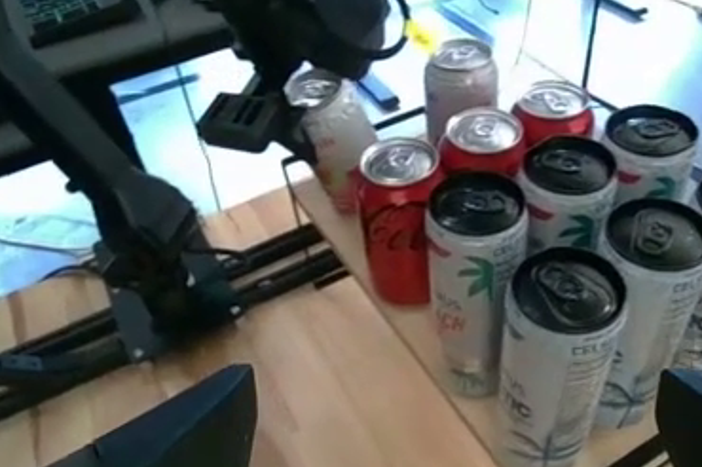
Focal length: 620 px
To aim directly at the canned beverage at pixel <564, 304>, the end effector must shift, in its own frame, down.
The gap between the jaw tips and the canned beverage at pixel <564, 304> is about 187 mm.
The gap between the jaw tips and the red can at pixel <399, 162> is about 332 mm.
